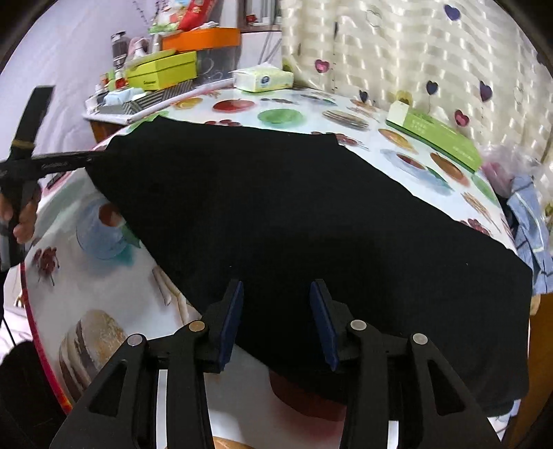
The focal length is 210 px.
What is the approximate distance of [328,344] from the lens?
0.245 ft

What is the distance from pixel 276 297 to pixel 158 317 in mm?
77

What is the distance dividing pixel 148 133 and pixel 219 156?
0.172m

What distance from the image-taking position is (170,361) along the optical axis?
54mm

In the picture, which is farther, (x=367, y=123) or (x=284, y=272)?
(x=367, y=123)

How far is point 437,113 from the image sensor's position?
389 millimetres

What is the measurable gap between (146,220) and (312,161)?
168 millimetres

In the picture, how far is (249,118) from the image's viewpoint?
1.020 feet

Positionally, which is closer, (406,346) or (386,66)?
(406,346)

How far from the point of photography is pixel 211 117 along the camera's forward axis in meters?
0.317

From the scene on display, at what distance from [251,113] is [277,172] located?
0.208m

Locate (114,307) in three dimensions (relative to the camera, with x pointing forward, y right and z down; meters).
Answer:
(0.111, -0.114, 0.054)

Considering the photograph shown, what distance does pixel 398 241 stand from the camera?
14.9 centimetres

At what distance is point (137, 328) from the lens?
10.5cm

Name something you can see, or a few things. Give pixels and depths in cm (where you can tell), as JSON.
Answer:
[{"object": "long green box", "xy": [435, 137], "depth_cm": 31.3}, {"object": "blue garment", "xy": [528, 221]}, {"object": "heart-print curtain", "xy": [414, 51]}, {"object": "pants", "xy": [294, 207], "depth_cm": 16.5}, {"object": "tissue pack", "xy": [262, 79], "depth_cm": 42.0}]

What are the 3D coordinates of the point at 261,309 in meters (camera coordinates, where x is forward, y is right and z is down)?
(0.118, -0.008, 0.046)

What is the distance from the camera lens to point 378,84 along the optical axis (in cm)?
43.2

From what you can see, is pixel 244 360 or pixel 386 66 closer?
pixel 244 360
